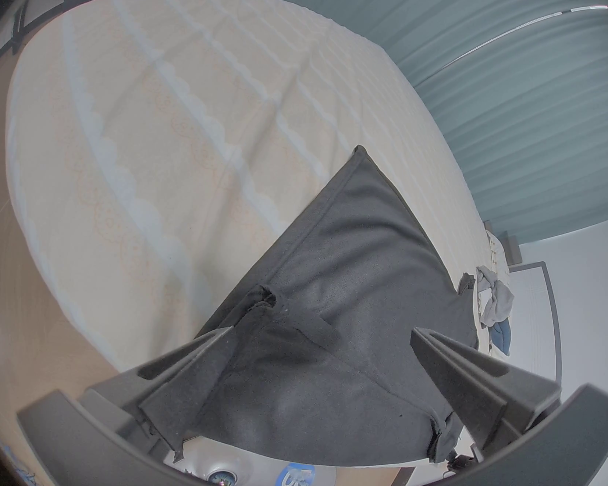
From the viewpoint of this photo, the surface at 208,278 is 11.1 cm away.
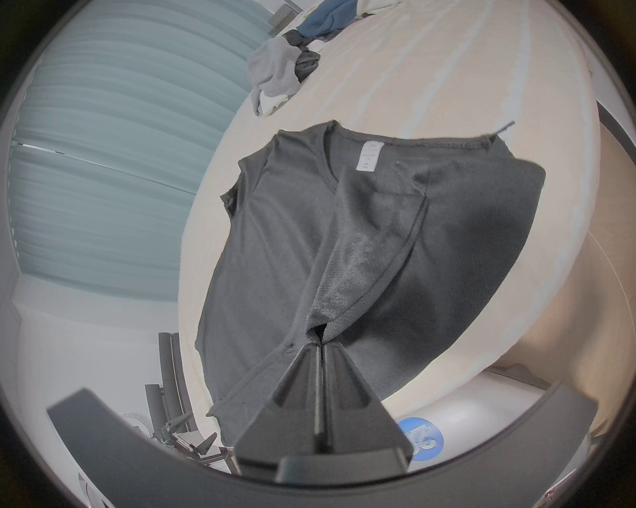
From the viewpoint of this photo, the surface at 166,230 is 131.1 cm away.
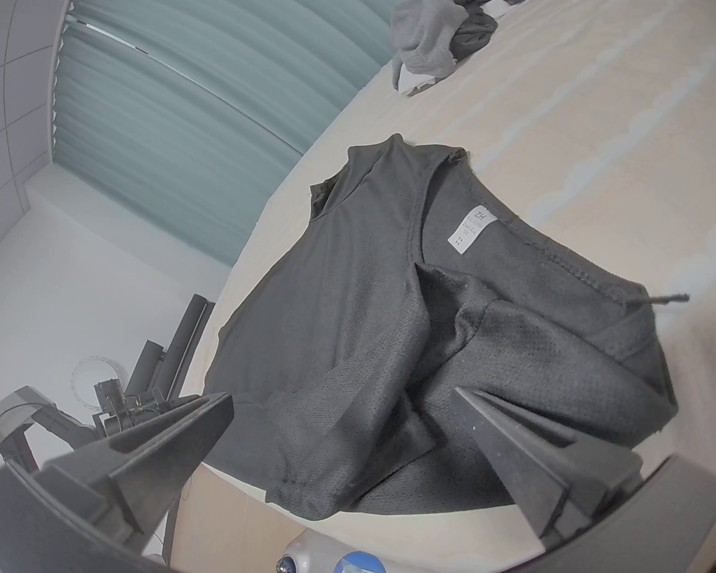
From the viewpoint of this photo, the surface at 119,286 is 163.8 cm away.
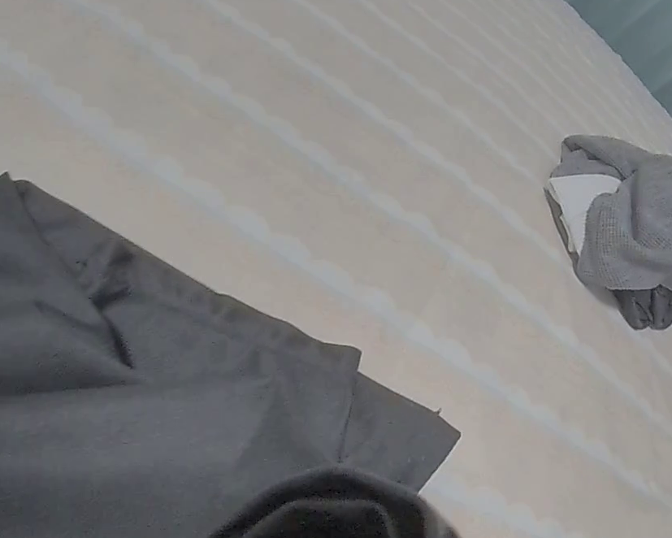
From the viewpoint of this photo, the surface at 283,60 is 33.6 cm away.
